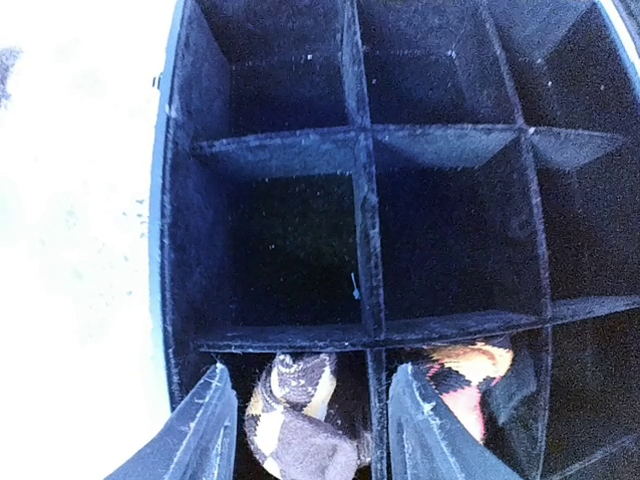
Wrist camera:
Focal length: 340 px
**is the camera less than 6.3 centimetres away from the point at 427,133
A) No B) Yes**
A

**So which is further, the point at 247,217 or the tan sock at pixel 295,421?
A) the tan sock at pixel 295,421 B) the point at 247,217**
B

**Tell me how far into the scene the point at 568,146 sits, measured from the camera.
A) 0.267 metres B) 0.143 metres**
B

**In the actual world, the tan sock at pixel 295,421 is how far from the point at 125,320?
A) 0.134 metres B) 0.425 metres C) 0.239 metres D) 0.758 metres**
A

